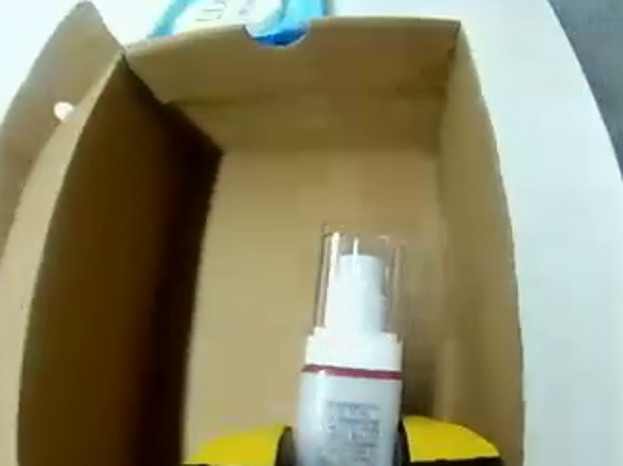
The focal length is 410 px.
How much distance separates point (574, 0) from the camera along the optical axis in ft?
0.855

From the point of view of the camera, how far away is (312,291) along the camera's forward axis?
195 millimetres

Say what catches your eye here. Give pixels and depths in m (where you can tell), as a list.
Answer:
- white table (520,77): 0.243 m
- clear spray bottle (350,421)

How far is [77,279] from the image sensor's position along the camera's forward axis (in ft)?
0.453

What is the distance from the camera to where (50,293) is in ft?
0.406

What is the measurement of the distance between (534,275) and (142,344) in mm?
199

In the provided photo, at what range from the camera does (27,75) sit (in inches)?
7.17

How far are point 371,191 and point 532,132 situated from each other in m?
0.115

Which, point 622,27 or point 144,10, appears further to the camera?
point 144,10

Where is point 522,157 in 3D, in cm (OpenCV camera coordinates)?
(12.6, -4.7, 21.7)

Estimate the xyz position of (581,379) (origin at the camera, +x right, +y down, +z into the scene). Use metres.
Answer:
(0.136, 0.074, 0.161)

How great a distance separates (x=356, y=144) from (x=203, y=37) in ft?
0.340

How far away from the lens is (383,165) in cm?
22.1

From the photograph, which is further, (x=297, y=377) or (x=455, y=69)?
(x=297, y=377)

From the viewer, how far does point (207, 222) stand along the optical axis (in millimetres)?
219

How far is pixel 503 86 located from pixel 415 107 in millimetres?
101

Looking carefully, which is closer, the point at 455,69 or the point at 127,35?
the point at 455,69

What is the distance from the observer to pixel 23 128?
0.717 ft
